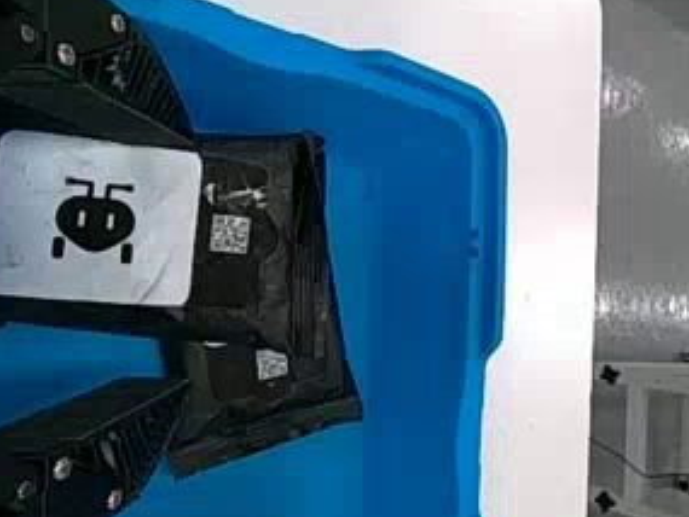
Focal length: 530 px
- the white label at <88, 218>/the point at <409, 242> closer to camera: The white label at <88, 218>
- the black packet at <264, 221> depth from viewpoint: 20.1 cm
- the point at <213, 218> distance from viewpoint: 19.3 cm
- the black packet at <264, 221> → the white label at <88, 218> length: 6.0 cm
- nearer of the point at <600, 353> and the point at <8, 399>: The point at <8, 399>
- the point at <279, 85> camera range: 20.6 cm
